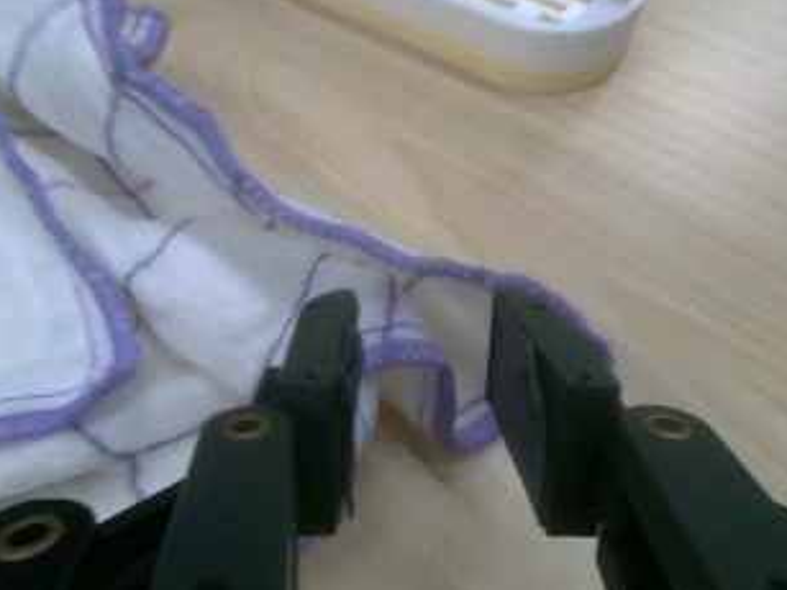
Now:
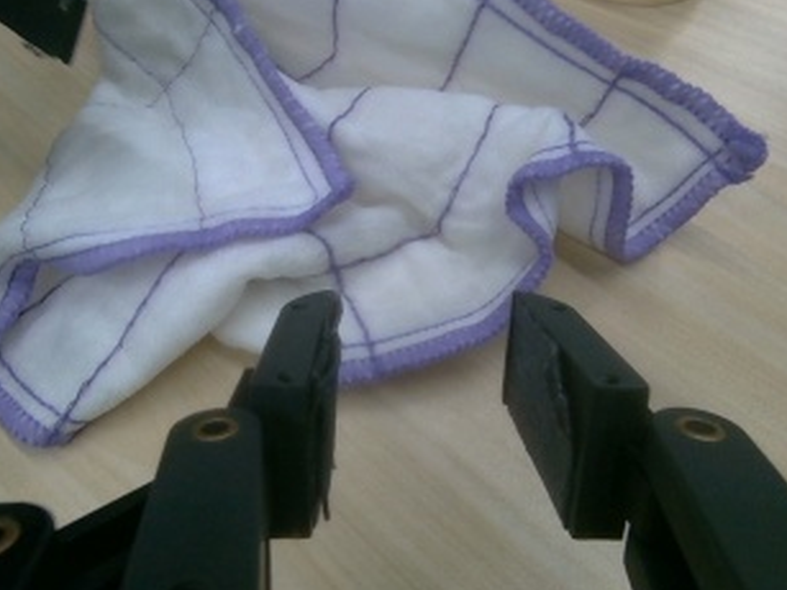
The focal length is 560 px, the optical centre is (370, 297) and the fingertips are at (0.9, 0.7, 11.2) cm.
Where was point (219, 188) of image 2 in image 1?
out of view
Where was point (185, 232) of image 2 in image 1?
out of view
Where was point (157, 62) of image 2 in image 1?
out of view
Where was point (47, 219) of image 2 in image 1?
out of view
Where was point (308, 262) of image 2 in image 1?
[73, 468]
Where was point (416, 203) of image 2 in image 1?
[223, 376]
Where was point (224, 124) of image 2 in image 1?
[12, 265]
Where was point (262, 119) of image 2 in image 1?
[51, 261]
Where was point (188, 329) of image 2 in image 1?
out of view
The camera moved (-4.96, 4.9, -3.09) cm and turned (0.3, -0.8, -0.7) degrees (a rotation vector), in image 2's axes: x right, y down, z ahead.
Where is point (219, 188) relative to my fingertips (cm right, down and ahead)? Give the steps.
Match in image 1: out of view, so can't triangulate
Depth by eye ≈ 16.0 cm
Right of the camera = (x − centre x) × depth / focal length = (219 − 370) × 16.0 / 560 = -4.3 cm
Down from the camera = (y − centre y) × depth / focal length = (188 − 297) × 16.0 / 560 = -3.1 cm
Offset = (right, down, depth) − fingertips = (-4.3, -3.1, 16.0) − (0.9, 0.7, 11.2) = (-5.2, -3.8, 4.8) cm
Between the fingers? no
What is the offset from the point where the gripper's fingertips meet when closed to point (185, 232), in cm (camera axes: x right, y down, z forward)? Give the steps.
Match in image 1: out of view, so can't triangulate
Depth by eye ≈ 14.8 cm
Right of the camera = (x − centre x) × depth / focal length = (185 − 370) × 14.8 / 560 = -4.9 cm
Down from the camera = (y − centre y) × depth / focal length = (232 − 297) × 14.8 / 560 = -1.7 cm
Offset = (right, down, depth) − fingertips = (-4.9, -1.7, 14.8) − (0.9, 0.7, 11.2) = (-5.8, -2.4, 3.6) cm
Between the fingers? no
